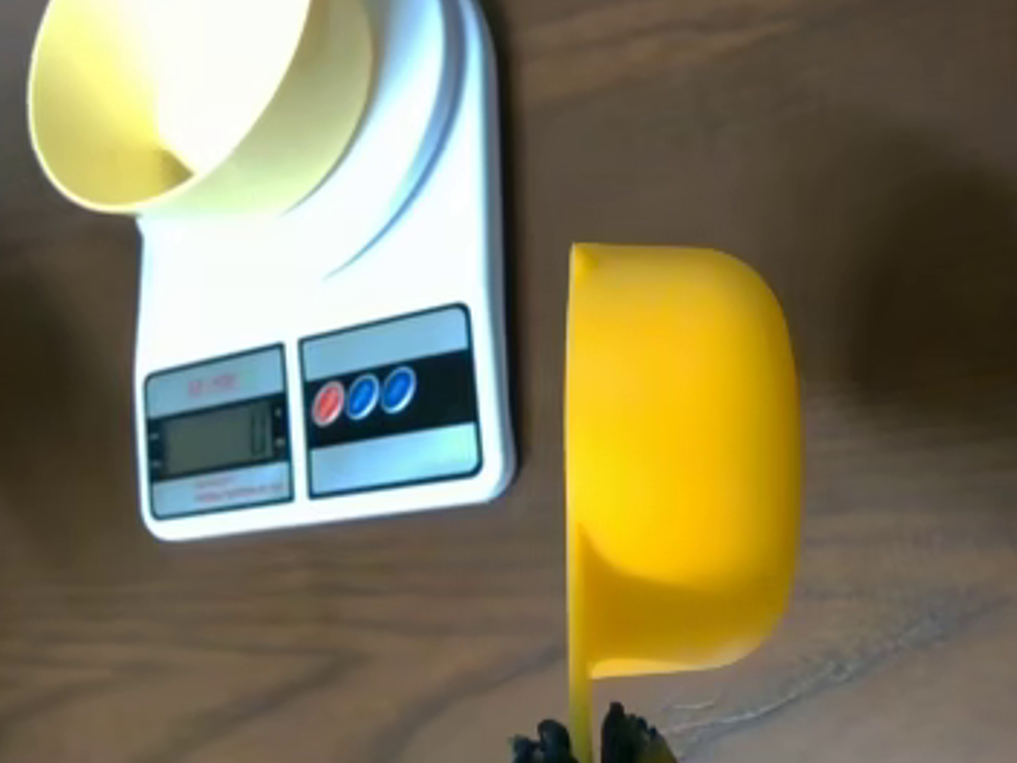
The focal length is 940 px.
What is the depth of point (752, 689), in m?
0.26
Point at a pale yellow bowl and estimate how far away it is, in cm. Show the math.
Pixel: (206, 62)
Endpoints: (30, 89), (368, 89)
Apparent size = 368 - 30 = 338 px
Physical size ≈ 11.3 cm
Distance = focal length × physical size / apparent size = 940 × 11.3 / 338 = 31.4 cm
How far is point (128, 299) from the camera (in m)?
0.39
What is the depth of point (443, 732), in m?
0.29
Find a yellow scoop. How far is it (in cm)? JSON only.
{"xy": [680, 354], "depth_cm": 10.3}
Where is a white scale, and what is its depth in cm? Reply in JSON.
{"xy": [322, 388], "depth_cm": 31.3}
